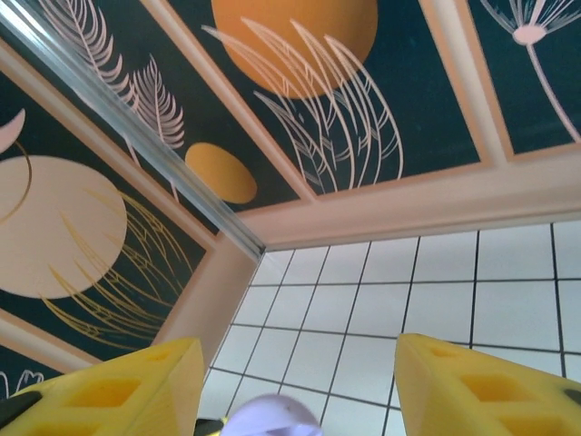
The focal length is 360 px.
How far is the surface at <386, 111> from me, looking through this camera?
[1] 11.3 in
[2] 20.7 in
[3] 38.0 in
[2] 20.7 in
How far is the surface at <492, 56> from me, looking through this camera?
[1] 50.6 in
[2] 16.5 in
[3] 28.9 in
[2] 16.5 in
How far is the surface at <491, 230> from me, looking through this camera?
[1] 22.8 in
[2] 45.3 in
[1] 22.8 in
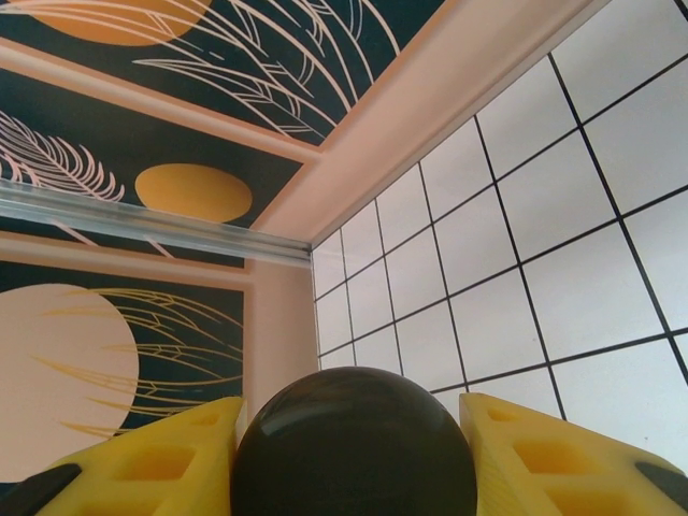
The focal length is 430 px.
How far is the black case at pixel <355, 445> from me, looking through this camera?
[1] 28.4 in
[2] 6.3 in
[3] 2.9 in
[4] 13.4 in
[3] 2.9 in
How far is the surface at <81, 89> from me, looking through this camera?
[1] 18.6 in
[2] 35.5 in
[1] 18.6 in
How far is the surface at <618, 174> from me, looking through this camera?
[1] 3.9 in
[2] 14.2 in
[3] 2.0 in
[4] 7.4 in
[2] 14.2 in
